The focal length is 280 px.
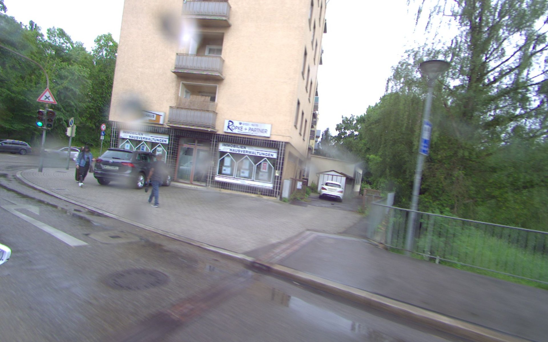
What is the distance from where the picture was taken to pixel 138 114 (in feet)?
53.6

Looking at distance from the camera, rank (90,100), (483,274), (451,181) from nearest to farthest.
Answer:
1. (451,181)
2. (483,274)
3. (90,100)

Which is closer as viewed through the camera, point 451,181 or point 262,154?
point 262,154

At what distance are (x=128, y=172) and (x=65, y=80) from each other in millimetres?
45217

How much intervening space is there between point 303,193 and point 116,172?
12454 mm

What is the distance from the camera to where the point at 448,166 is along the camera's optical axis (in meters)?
18.0

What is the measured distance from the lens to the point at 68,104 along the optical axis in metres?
42.2

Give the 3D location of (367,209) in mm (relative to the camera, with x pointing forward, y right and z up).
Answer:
(14812, 4832, -1585)

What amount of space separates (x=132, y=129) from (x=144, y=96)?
2.04 m

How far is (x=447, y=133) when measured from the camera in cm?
1929

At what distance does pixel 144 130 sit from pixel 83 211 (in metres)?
9.94

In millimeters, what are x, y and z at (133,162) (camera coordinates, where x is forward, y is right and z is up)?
(11834, -5959, 639)

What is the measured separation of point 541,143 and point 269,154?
41.6 ft

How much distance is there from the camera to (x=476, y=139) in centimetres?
1620

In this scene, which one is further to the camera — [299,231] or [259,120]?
[259,120]

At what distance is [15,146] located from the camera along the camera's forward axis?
30.8 m

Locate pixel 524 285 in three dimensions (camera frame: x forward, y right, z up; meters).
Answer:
(18.31, 16.22, -6.67)

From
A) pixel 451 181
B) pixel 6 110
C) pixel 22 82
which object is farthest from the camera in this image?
pixel 22 82

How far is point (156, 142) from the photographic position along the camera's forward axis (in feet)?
54.5

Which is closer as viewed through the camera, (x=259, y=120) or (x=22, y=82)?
(x=259, y=120)

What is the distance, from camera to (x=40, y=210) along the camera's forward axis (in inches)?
272

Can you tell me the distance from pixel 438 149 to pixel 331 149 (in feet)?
121

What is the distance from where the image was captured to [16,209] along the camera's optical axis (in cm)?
669
